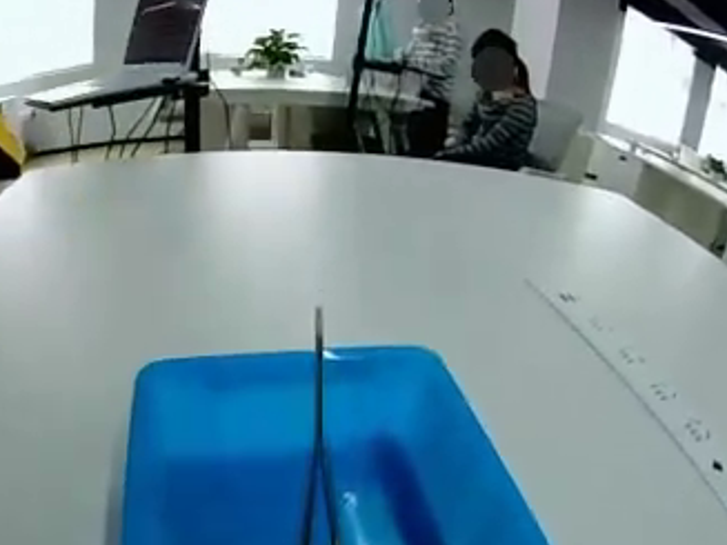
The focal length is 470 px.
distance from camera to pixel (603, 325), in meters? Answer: 0.362
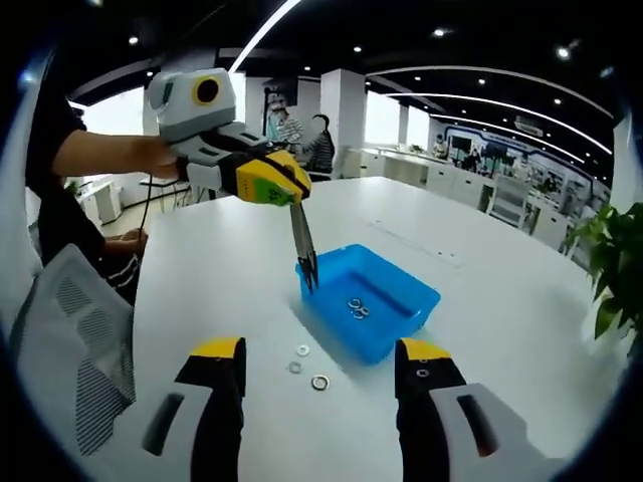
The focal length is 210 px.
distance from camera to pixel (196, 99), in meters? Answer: 0.128
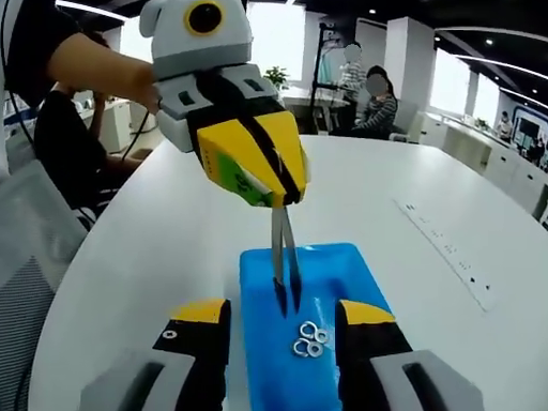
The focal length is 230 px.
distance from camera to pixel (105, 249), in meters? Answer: 0.263
